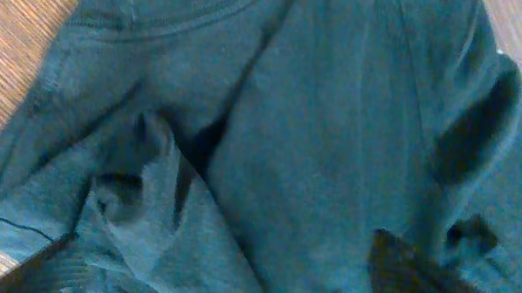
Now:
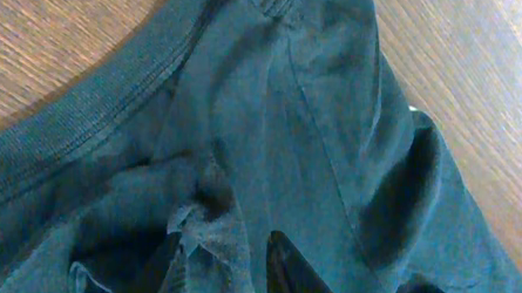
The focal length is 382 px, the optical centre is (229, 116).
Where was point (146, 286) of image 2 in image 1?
on the gripper
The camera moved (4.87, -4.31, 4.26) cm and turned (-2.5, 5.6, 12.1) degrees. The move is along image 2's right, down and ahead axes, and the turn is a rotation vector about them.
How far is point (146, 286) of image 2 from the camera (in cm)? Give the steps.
In image 1: it moves with the camera, so can't triangulate
Depth ≈ 6.7 cm
